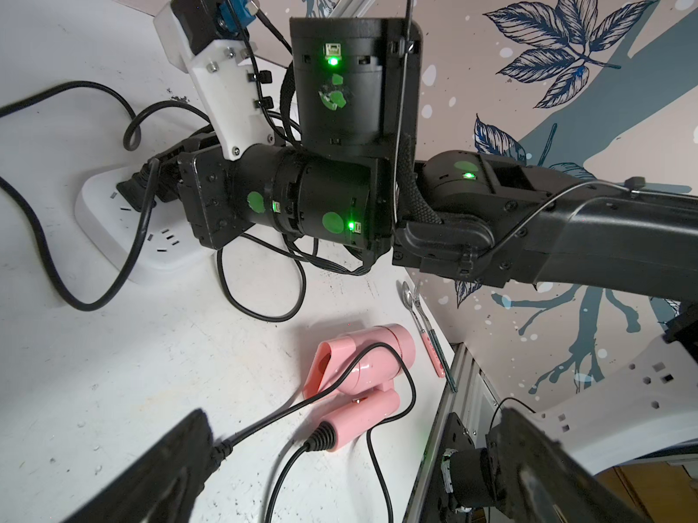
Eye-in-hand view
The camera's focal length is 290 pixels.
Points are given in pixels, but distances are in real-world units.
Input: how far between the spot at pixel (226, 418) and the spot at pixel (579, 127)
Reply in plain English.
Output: About 62.9 centimeters.
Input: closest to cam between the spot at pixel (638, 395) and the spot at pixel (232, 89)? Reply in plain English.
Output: Pretty sure it's the spot at pixel (232, 89).
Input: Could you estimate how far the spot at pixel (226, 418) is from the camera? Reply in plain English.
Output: Approximately 26.1 centimeters.
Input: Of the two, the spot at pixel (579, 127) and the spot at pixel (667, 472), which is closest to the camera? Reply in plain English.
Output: It's the spot at pixel (579, 127).
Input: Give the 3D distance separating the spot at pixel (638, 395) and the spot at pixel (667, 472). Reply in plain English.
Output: Roughly 56.5 centimeters in a straight line.
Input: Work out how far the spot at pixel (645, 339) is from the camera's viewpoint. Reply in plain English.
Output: It's about 52.2 centimeters away.
